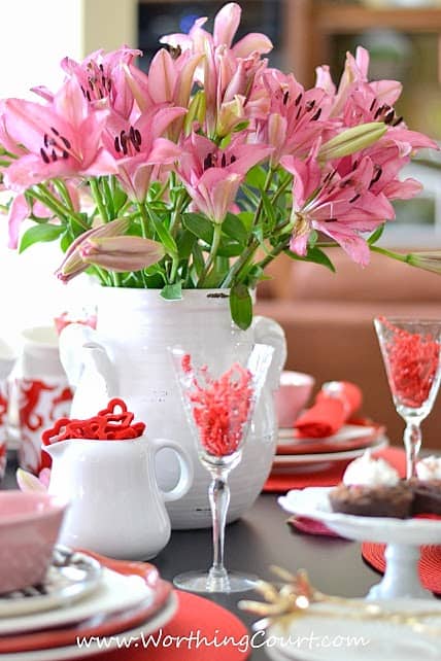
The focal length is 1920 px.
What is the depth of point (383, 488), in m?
1.999
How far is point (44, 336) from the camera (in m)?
2.754
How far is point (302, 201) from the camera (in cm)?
227.3
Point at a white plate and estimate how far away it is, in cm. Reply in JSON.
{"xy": [325, 456], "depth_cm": 269.8}
